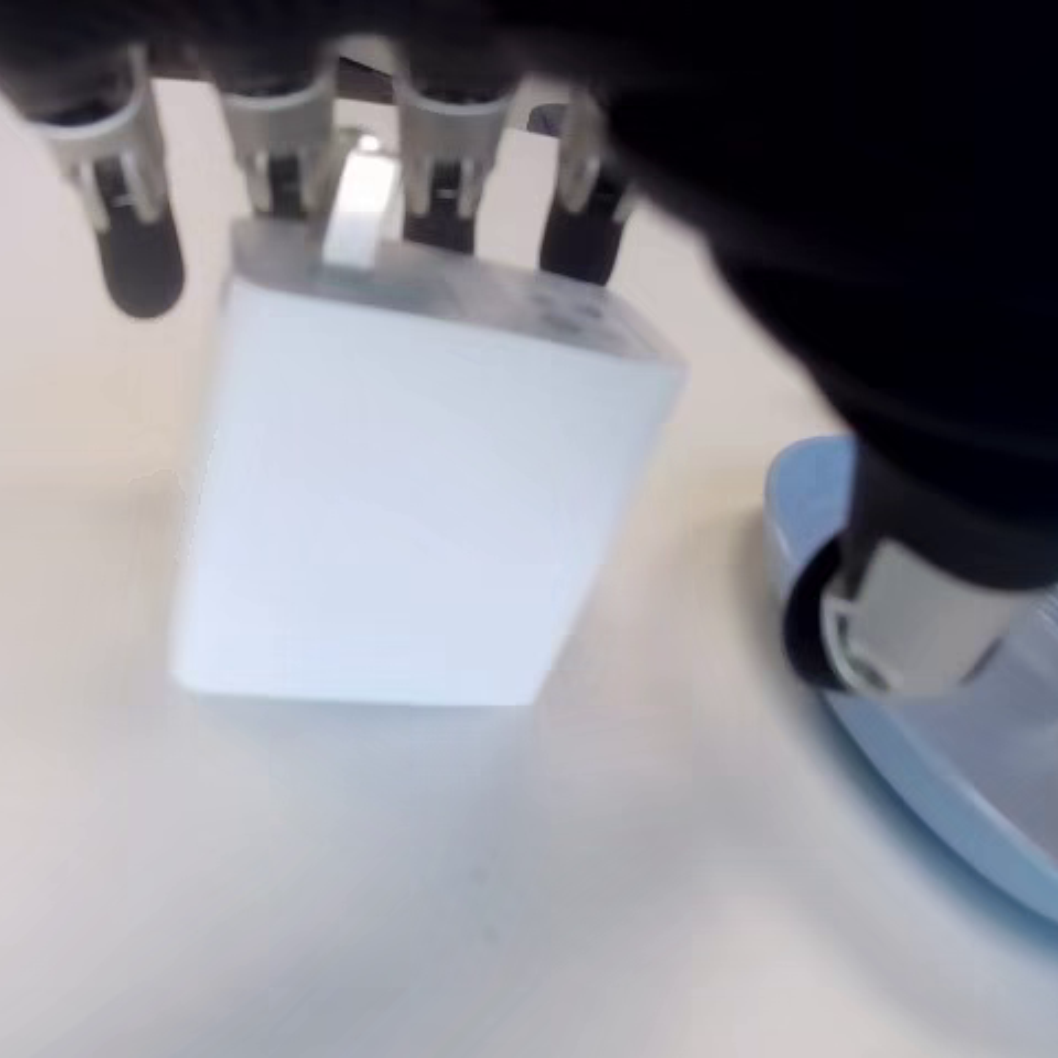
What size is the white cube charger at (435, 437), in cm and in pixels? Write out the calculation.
Physical size: about 6.5 cm
Edge pixels: (393, 703), (465, 257)
Size in the image = sqrt((465 - 393)^2 + (703 - 257)^2) = 452 px
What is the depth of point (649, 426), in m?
0.12
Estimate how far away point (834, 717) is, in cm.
15.9
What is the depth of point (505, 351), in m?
0.10
